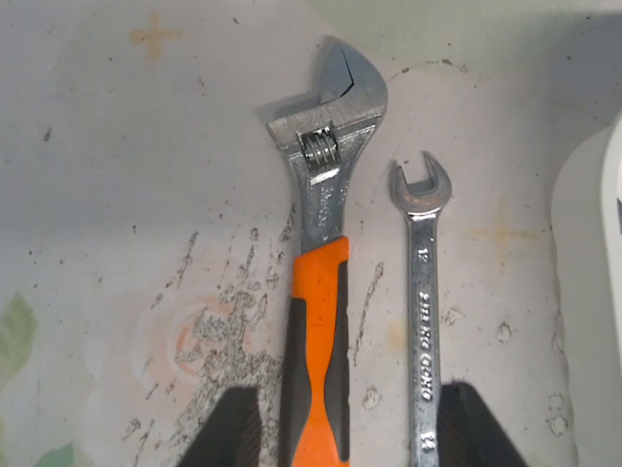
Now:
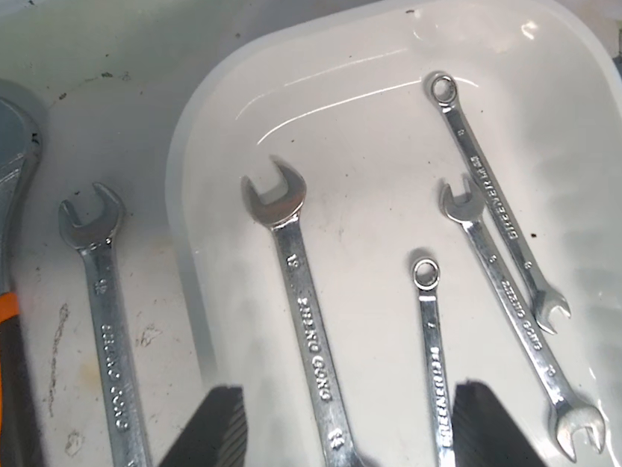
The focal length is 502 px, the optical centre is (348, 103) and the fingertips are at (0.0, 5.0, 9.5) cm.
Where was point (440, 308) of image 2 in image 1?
out of view
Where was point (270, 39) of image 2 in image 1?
out of view
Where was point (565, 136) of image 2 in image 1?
out of view
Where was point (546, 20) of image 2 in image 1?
out of view
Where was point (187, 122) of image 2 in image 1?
[608, 133]
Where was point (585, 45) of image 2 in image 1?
out of view
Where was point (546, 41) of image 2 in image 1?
out of view
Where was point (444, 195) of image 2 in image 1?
out of view
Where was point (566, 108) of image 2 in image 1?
out of view
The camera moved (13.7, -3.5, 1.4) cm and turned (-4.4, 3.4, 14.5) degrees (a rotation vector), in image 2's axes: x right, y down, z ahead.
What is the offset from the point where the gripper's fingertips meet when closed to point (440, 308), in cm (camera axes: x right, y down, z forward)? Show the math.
Match in image 1: out of view, so can't triangulate
Estimated depth ≈ 22.3 cm
Right of the camera ≈ 4.1 cm
Down from the camera ≈ 8.5 cm
From the fingertips = (right, down, depth) − fingertips = (4.1, 8.5, 22.3) − (0.0, 5.0, 9.5) = (4.1, 3.5, 12.8) cm
Between the fingers? no
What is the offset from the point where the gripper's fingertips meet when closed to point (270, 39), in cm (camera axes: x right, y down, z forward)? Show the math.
Match in image 1: out of view, so can't triangulate
Estimated depth ≈ 17.6 cm
Right of the camera = (x − centre x) × depth / focal length = (270 − 348) × 17.6 / 502 = -2.7 cm
Down from the camera = (y − centre y) × depth / focal length = (39 − 103) × 17.6 / 502 = -2.2 cm
From the fingertips = (right, down, depth) − fingertips = (-2.7, -2.2, 17.6) − (0.0, 5.0, 9.5) = (-2.7, -7.2, 8.1) cm
Between the fingers? no
